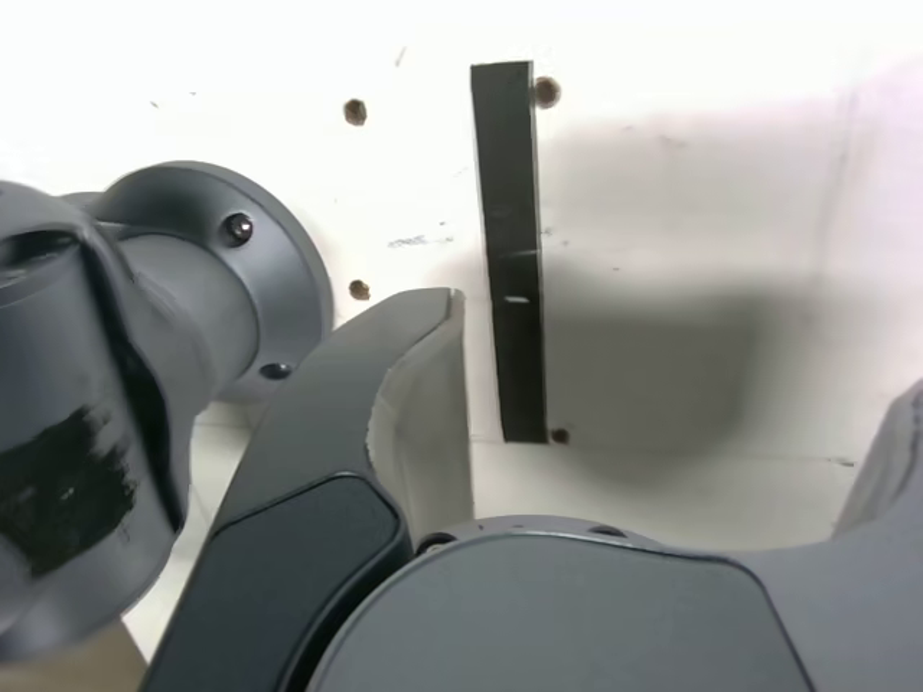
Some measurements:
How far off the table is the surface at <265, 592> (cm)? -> 16.0
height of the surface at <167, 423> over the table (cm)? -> 7.8
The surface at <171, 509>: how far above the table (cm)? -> 8.3
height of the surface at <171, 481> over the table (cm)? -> 8.0
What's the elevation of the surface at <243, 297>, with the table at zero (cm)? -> 2.5
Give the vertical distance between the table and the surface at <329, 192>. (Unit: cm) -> 0.0
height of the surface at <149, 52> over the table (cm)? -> 0.0
